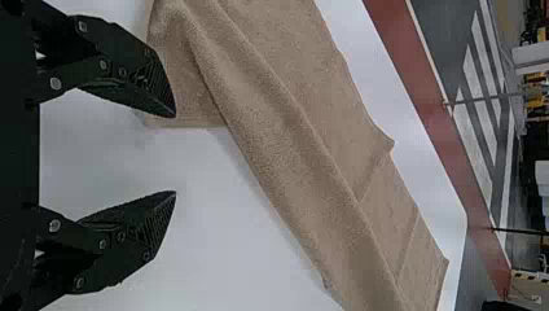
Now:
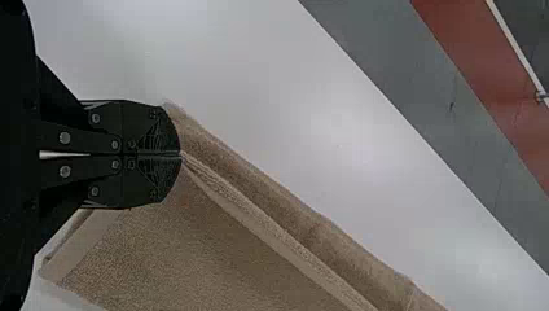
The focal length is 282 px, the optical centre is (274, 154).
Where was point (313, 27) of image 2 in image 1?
out of view
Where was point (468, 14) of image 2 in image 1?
[398, 23]
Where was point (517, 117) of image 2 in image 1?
[429, 117]
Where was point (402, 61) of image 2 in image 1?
hidden
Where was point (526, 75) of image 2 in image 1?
[436, 85]
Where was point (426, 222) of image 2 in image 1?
[388, 121]
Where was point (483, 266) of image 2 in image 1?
[421, 173]
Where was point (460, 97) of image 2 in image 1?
hidden
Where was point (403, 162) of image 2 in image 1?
[375, 67]
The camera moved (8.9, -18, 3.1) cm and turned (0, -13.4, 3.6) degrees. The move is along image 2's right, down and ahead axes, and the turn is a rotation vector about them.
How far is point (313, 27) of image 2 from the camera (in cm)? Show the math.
Same point in image 1: out of view, so can't triangulate
Depth: about 34.6 cm
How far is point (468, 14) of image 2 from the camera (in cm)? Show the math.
Same point in image 1: (398, 23)
Lens distortion: small
With the camera's turn undone = (398, 23) rotated by (0, 13.4, -3.6) degrees = (477, -7)
Shift in y = -7 - 14 = -21 px
Pixels from centre = -7 - 154 = -161 px
Depth = (focal length * move down - pixels from centre * move ahead) / shift = (282 * (-18) - (-161) * 3.1) / (-21) = (-5076 - (-499.1)) / (-21) = -4576.9 / (-21) = 217.9 cm
